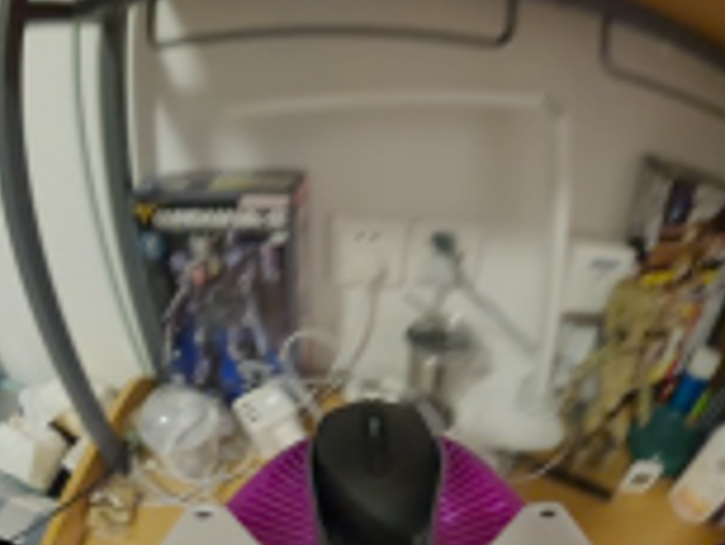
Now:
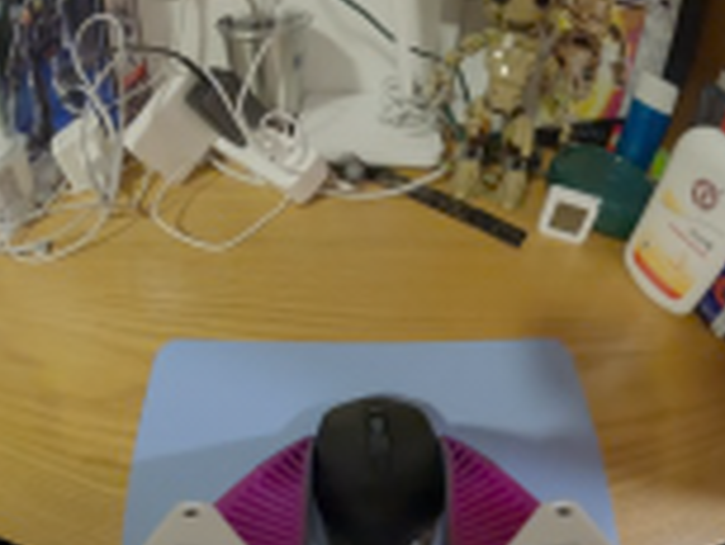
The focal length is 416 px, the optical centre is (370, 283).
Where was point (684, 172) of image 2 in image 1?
[714, 452]
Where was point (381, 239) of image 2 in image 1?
hidden
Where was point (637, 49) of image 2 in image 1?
[695, 327]
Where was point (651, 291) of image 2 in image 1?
[684, 514]
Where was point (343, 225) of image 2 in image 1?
hidden
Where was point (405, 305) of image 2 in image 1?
out of view
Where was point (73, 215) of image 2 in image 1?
hidden
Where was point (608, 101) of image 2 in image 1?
[668, 367]
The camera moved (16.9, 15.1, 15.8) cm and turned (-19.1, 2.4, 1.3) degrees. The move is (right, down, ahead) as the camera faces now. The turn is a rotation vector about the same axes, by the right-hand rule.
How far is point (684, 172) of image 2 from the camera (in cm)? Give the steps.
Match in image 1: (714, 452)
Lens distortion: too large to triangulate
Estimated depth ~ 22.1 cm
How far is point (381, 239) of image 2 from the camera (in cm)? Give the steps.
Match in image 1: hidden, so can't triangulate
Estimated depth ~ 31.8 cm
